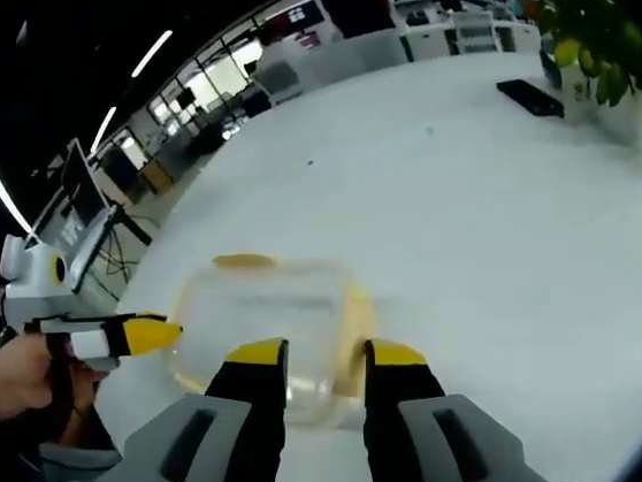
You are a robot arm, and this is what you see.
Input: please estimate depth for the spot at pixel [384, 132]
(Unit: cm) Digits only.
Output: 37.6
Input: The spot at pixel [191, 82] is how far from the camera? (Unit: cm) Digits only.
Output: 411.5
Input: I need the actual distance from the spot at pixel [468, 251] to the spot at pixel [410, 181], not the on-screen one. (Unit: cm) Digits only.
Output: 12.2
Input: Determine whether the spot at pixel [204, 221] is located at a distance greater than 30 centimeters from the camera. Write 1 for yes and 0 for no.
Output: 1
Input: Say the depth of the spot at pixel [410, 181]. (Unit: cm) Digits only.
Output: 27.5
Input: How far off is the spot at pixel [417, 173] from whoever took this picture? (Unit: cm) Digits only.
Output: 27.9
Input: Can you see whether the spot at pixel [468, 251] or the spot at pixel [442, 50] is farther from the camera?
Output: spot at pixel [442, 50]
